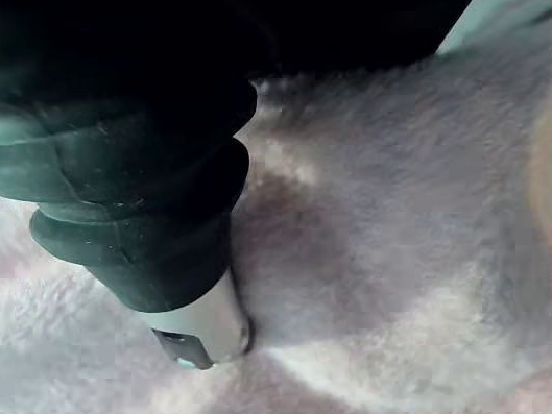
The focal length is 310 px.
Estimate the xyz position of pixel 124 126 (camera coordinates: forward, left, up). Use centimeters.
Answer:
(5.4, 2.6, 1.4)

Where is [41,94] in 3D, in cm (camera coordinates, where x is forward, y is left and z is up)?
(4.5, 3.4, 1.6)

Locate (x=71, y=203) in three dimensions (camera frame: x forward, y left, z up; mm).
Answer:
(59, 39, 1)

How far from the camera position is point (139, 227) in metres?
0.058

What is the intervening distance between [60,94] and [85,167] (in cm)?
1.5

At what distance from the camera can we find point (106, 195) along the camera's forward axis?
0.194 ft

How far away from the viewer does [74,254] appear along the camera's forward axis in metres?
0.060

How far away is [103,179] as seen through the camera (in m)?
0.058

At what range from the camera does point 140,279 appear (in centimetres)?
6.4

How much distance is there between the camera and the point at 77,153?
0.055m

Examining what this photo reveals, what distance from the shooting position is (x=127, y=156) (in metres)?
0.057

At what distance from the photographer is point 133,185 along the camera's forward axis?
5.9 cm

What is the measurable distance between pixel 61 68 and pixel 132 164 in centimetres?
1.9

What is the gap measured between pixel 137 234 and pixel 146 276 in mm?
10

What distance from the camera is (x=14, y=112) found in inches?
1.85
